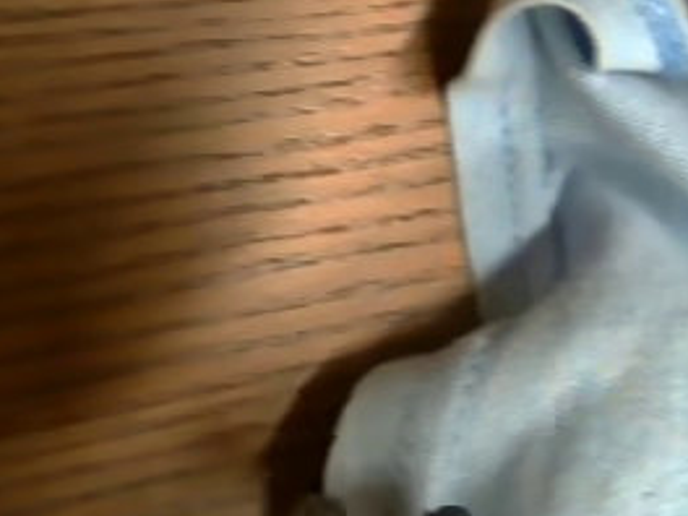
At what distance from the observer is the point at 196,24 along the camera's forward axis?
118mm

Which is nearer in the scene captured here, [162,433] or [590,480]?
[590,480]

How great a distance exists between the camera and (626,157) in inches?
4.86

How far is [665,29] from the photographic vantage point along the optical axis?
0.11 metres

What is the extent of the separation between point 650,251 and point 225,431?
66 millimetres

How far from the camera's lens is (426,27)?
0.410 feet

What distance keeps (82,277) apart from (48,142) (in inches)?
0.74

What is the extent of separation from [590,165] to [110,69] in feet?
0.23

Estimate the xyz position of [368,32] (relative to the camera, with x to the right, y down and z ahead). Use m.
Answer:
(0.004, -0.033, 0.123)

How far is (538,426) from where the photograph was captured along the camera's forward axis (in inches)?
4.22

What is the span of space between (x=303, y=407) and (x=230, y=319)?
0.02 metres

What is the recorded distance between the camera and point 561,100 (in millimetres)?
125

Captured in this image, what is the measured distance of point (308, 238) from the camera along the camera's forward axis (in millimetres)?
124

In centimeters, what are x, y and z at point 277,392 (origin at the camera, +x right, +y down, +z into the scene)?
(-1.0, 2.0, 12.5)

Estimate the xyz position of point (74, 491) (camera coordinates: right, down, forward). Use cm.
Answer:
(-3.7, 3.2, 12.1)

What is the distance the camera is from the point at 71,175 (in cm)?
11.7

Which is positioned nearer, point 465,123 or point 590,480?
point 590,480

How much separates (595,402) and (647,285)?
20 mm

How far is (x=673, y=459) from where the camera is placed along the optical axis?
103 millimetres
